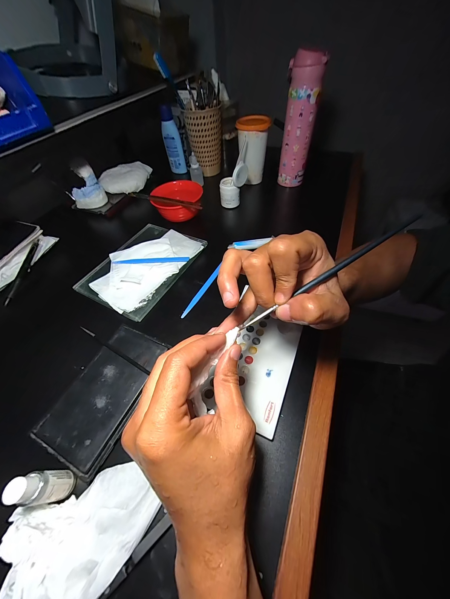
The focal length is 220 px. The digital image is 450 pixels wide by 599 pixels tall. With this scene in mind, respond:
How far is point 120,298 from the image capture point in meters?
0.33

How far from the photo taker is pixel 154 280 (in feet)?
1.18

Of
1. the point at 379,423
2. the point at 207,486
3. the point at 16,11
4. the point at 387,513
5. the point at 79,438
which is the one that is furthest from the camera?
the point at 16,11

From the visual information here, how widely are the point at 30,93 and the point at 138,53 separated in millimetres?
377

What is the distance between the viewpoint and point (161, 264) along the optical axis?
37.7 centimetres

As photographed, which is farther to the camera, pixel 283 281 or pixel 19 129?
pixel 19 129

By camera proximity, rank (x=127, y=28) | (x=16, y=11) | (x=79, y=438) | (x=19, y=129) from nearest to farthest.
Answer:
(x=79, y=438), (x=19, y=129), (x=127, y=28), (x=16, y=11)

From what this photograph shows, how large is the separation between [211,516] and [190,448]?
0.130 feet

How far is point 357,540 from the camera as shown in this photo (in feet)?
1.10

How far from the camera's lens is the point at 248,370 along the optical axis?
0.26 metres

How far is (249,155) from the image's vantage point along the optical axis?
19.32 inches

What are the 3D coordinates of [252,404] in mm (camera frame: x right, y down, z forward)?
(31, 116, 238)

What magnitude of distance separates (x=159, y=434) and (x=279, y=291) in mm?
126

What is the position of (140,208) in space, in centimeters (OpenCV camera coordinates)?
(-22.0, -23.6, 55.8)

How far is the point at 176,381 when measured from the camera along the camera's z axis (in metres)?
0.14

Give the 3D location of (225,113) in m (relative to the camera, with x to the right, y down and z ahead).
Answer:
(0.002, -0.469, 0.543)

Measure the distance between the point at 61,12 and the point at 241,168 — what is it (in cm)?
46.3

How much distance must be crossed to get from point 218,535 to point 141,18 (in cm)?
82.3

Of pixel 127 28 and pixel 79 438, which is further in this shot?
pixel 127 28

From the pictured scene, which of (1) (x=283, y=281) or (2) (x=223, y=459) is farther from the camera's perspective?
(1) (x=283, y=281)

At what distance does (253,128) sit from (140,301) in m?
0.43

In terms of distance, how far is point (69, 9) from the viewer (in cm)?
41.8

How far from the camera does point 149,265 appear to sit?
1.236ft
